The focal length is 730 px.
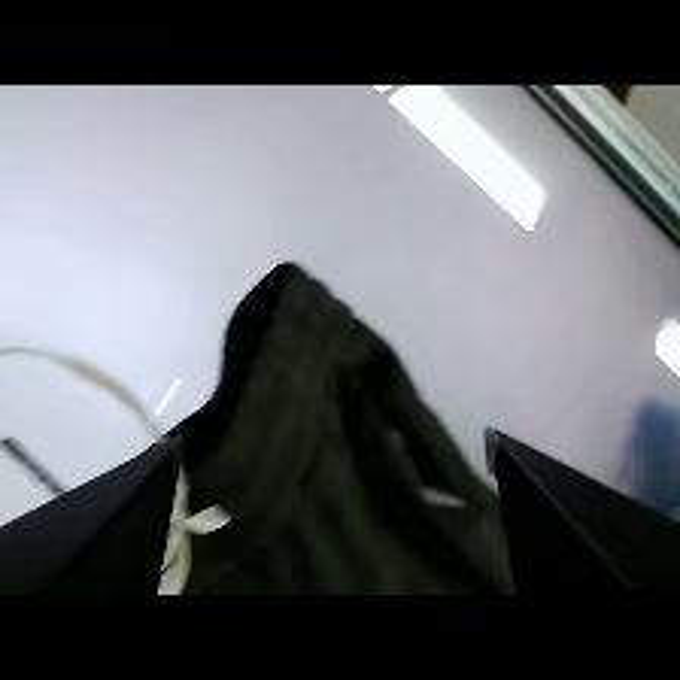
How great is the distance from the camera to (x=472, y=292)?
555 mm

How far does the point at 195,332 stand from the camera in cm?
42.3

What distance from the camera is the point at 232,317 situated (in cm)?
43.8

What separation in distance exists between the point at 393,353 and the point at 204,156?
0.574ft

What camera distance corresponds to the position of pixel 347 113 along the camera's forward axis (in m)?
0.527

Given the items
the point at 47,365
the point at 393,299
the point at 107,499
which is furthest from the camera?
the point at 393,299

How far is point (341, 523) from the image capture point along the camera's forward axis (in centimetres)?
40.8

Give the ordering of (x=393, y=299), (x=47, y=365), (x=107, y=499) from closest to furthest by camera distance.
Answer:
1. (x=107, y=499)
2. (x=47, y=365)
3. (x=393, y=299)

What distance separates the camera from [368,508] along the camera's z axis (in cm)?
42.3

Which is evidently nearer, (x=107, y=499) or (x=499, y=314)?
(x=107, y=499)

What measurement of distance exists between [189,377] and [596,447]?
35.5 cm

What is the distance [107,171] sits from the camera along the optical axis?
417 mm

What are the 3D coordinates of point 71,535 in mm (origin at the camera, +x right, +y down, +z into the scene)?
(-27, 20, 81)

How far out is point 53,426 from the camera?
1.200ft

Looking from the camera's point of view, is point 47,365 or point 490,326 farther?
point 490,326

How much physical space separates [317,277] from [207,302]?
0.270 feet

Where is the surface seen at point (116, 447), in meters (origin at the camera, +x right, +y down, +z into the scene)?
(-0.104, 0.050, 0.381)

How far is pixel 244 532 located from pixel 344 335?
142 mm

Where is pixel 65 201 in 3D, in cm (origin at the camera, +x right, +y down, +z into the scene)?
(-13.8, -8.2, 40.0)

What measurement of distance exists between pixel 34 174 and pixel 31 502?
174 mm

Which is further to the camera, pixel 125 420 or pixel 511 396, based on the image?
pixel 511 396

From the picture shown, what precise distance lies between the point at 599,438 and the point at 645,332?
0.131 metres

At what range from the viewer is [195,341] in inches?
16.58
